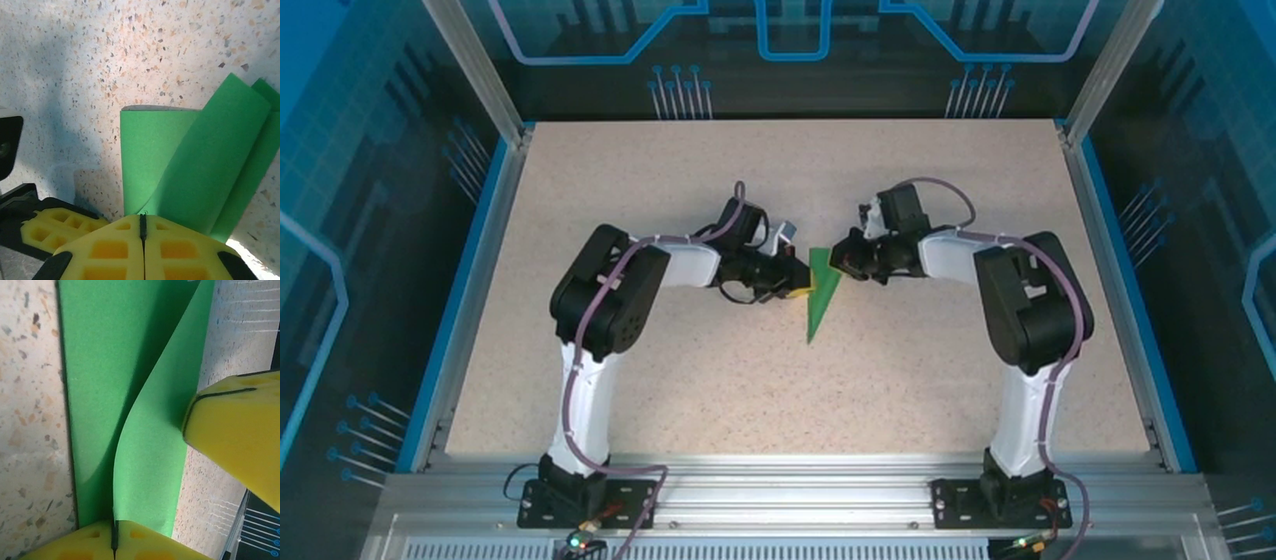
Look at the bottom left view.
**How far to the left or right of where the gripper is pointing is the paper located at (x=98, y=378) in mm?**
Left by 5 millimeters.

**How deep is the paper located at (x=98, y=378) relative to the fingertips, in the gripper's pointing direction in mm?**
About 7 millimeters.

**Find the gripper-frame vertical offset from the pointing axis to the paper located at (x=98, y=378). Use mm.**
Up by 54 millimeters.

